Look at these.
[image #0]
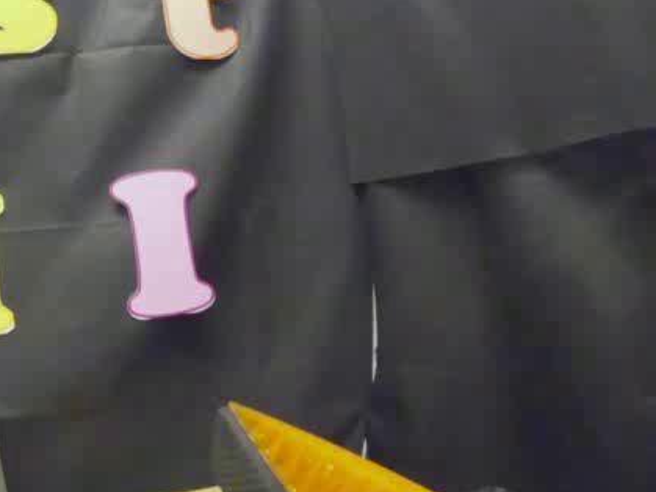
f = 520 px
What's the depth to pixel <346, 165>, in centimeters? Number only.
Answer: 113.5
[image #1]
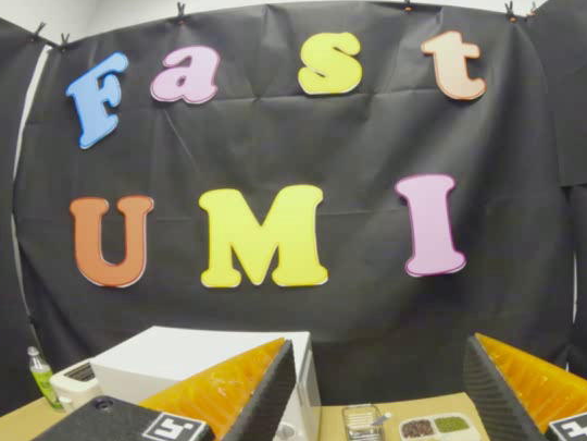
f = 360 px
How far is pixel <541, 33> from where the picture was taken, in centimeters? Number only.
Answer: 81.1
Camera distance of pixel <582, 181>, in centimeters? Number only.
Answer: 73.0
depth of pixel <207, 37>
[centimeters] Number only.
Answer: 103.2
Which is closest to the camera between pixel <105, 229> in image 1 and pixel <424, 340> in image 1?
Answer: pixel <424, 340> in image 1
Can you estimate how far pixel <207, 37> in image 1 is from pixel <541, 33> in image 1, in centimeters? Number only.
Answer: 117.9
